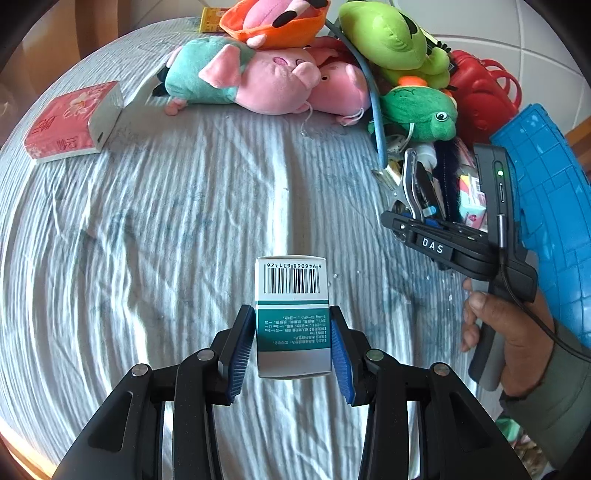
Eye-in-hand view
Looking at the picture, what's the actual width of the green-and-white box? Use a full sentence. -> The estimated width of the green-and-white box is 34 millimetres.
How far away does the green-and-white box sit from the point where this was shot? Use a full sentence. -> The green-and-white box has a depth from the camera of 107 millimetres.
